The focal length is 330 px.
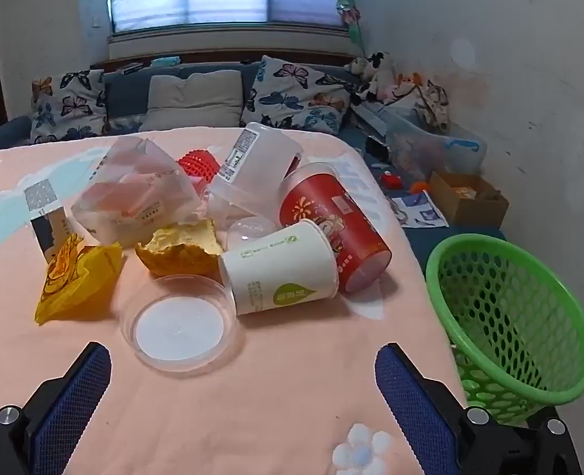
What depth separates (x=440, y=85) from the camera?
1.378 meters

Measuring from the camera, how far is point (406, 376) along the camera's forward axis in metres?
0.088

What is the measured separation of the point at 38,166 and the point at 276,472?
717mm

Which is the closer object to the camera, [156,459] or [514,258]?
[156,459]

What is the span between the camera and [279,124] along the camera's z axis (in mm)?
1788

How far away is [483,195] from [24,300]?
1357 mm

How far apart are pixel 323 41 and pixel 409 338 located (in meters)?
2.698

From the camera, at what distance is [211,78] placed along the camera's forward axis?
176.3 cm

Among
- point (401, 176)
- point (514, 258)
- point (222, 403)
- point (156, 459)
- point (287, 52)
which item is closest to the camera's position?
point (156, 459)

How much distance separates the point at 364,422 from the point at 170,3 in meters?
3.030

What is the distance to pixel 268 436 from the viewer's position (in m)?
0.184

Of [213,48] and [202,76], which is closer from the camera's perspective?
[202,76]

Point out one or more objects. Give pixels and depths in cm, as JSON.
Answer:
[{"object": "lid", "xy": [181, 325], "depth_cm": 25.2}, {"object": "white cup", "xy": [280, 273], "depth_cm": 24.9}, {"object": "green basket", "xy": [511, 325], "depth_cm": 42.6}]

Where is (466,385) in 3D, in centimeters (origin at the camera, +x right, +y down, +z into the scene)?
(17.4, 13.7, 26.0)

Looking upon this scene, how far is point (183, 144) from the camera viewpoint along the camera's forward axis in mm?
620

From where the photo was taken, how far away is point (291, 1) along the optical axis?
2.253m

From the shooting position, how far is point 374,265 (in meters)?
0.292

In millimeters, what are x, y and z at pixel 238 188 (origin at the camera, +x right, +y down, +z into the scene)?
(-56, -52, 341)
